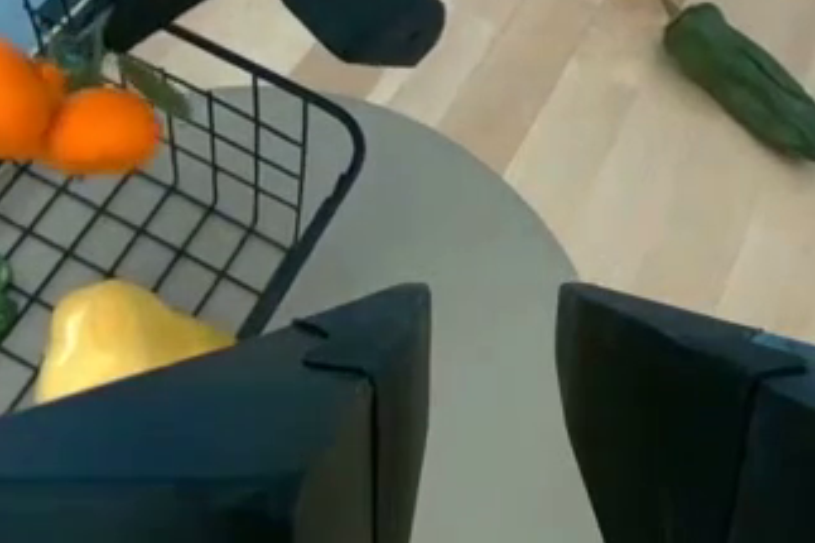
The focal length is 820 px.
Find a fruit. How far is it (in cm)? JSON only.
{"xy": [104, 125], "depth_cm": 31.3}
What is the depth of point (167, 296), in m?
0.43
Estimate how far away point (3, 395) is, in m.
0.39
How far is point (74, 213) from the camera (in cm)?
44.0
